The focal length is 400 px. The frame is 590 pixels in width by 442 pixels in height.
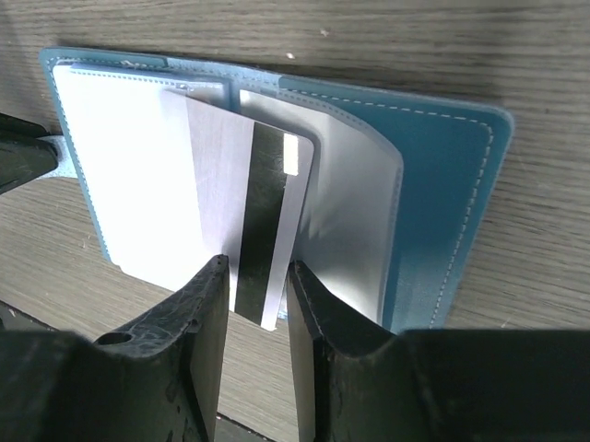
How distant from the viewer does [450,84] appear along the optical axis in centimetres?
10.0

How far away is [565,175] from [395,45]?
2.04 inches

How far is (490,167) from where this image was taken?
0.341ft

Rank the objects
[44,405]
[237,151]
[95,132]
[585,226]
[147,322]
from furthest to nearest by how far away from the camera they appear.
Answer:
[95,132] > [237,151] > [585,226] > [147,322] > [44,405]

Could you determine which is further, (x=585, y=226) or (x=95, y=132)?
(x=95, y=132)

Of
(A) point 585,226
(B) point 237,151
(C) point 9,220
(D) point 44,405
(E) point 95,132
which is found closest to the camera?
(D) point 44,405

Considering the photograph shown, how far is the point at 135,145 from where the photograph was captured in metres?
0.146

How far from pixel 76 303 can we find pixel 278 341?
0.169 meters

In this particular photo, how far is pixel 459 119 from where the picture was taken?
3.96 inches

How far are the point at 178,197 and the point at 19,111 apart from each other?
0.332ft

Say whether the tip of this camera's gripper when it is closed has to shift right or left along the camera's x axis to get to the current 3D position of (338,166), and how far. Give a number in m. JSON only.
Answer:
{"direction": "right", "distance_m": 0.027}

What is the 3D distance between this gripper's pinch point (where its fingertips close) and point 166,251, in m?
0.049

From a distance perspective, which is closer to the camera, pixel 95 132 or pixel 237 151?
pixel 237 151

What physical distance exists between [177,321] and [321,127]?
6.7cm

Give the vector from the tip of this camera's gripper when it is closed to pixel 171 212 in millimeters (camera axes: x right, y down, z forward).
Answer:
(-35, -21, 8)

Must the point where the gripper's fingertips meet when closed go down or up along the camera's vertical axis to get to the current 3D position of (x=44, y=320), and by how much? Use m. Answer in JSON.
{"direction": "down", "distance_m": 0.068}

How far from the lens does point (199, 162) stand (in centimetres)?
13.8

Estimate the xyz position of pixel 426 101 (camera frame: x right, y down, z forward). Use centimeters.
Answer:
(3.3, -3.0, 10.2)

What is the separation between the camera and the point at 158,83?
128mm

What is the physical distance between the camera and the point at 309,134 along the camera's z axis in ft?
0.390

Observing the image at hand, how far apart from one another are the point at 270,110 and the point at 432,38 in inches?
1.86

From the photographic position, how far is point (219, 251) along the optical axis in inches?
6.08

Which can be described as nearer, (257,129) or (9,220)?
(257,129)

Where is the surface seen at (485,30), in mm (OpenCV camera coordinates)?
(42, -42, 92)

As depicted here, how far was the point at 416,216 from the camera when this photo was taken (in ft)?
0.391

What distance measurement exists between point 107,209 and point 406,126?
13.1cm

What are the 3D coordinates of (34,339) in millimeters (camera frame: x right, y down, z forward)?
(-23, 10, 33)
